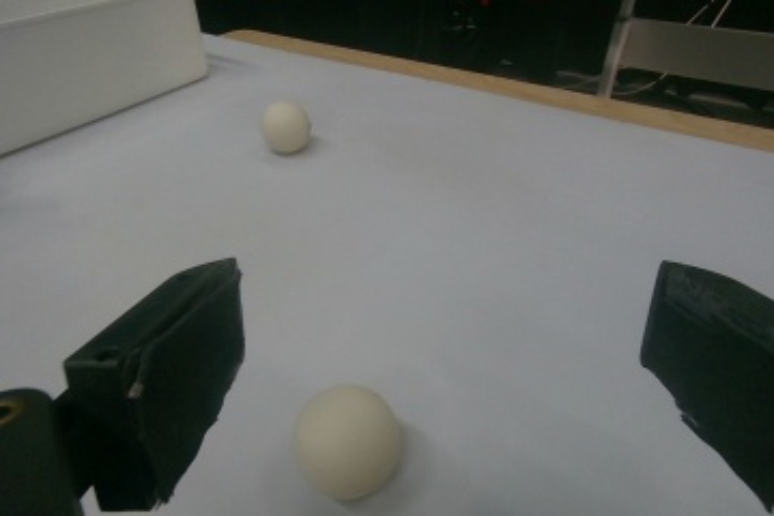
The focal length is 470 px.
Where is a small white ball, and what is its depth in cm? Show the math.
Location: (287, 121)
Opposite edges: (287, 102), (287, 153)
Size in the image = 153 - 102 = 51 px
Physical size ≈ 4.0 cm
Depth = focal length · physical size / size in the image = 470 · 4.0 / 51 = 36.9 cm
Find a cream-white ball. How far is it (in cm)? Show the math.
Location: (347, 433)
Opposite edges: (295, 442), (400, 442)
Size in the image = 400 - 295 = 105 px
Physical size ≈ 3.8 cm
Depth = focal length · physical size / size in the image = 470 · 3.8 / 105 = 17.0 cm
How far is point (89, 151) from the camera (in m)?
0.397
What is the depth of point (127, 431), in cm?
6.1
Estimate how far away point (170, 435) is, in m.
0.067
